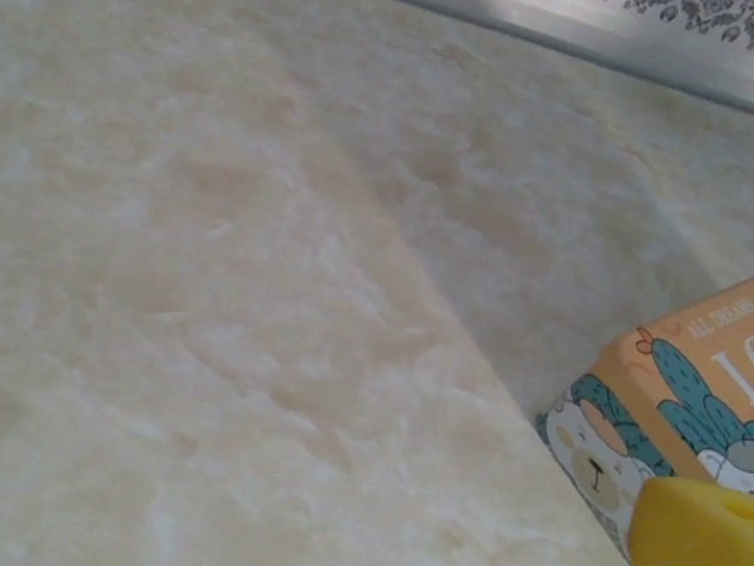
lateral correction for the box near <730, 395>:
Right.
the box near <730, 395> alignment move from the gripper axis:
Right: 0.183m / down: 0.101m.
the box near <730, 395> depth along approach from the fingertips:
0.160m.
